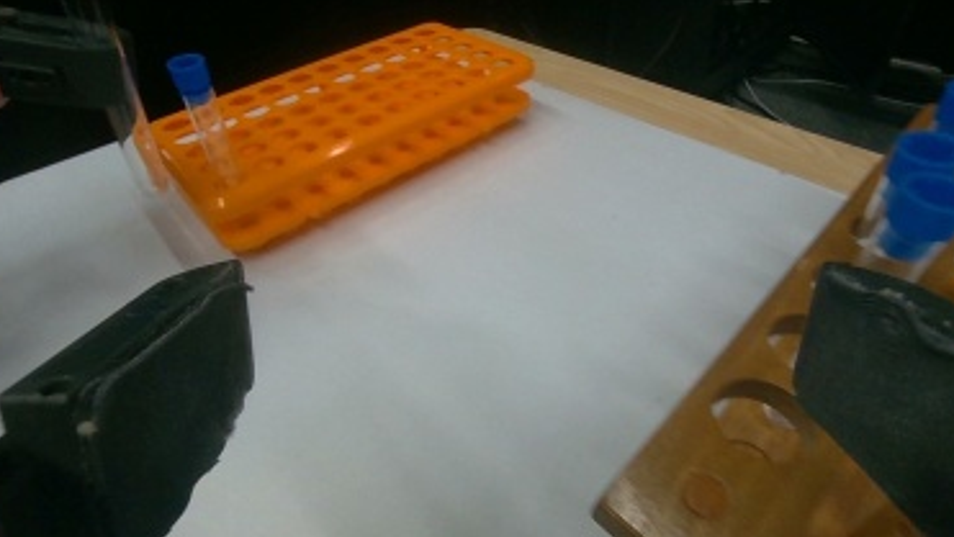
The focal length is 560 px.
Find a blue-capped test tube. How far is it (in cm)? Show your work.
Pixel: (186, 65)
Edge pixels: (184, 56), (226, 182)
Apparent size = sqrt((226 - 184)^2 + (182 - 56)^2) = 133 px
Actual size: about 6.5 cm
Distance = focal length * actual size / apparent size = 560 * 6.5 / 133 = 27.4 cm
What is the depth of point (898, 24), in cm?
128.7
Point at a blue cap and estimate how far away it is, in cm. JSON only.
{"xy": [932, 206], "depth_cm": 13.4}
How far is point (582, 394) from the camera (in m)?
0.241
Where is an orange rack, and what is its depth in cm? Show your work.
Pixel: (338, 127)
Edge pixels: (187, 192), (531, 61)
Apparent size = sqrt((531 - 187)^2 + (192 - 61)^2) = 368 px
Actual size: about 23.8 cm
Distance = focal length * actual size / apparent size = 560 * 23.8 / 368 = 36.2 cm
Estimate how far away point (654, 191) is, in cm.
34.6
